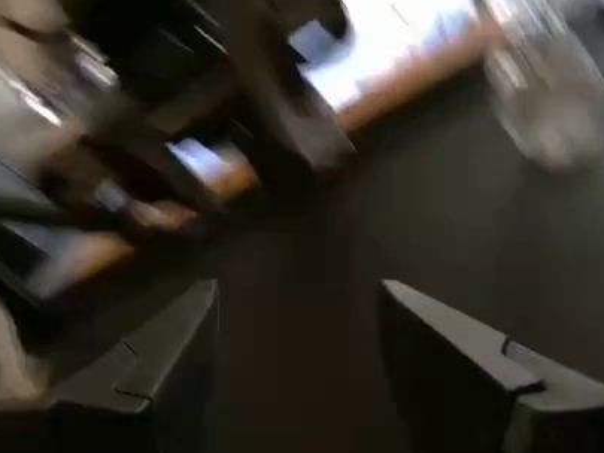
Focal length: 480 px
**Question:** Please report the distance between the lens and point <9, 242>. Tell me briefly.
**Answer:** Looking through the camera, point <9, 242> is about 58.2 centimeters away.

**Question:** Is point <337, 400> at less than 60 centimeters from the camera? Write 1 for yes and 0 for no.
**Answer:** 1

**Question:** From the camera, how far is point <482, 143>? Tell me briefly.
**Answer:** Point <482, 143> has a depth from the camera of 49.1 centimeters.

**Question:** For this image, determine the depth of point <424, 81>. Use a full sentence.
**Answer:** From the viewpoint of this photo, point <424, 81> is 61.2 centimeters away.

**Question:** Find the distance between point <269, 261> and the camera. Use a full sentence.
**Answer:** As far as I can tell, point <269, 261> is 50.7 centimeters from the camera.

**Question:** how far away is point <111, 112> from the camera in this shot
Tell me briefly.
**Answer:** The z-distance from the camera to point <111, 112> is 24.1 centimeters.

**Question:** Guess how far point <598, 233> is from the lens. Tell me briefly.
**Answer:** The z-distance from the camera to point <598, 233> is 35.2 centimeters.

